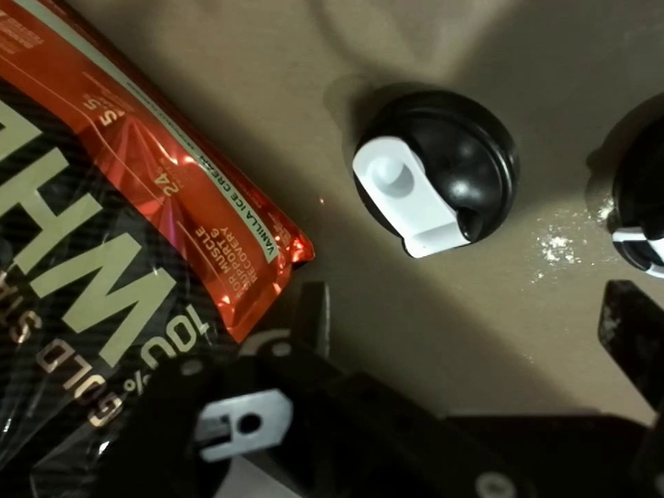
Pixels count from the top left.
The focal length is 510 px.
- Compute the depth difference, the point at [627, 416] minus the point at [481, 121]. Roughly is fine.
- 0.10 metres
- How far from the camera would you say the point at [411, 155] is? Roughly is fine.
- 0.25 metres
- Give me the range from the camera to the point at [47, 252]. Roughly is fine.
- 0.27 metres
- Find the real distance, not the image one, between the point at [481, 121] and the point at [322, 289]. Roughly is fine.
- 0.15 metres
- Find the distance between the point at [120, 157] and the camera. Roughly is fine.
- 0.29 metres
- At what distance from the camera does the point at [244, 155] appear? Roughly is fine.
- 0.36 metres
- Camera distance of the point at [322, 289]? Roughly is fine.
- 0.15 metres
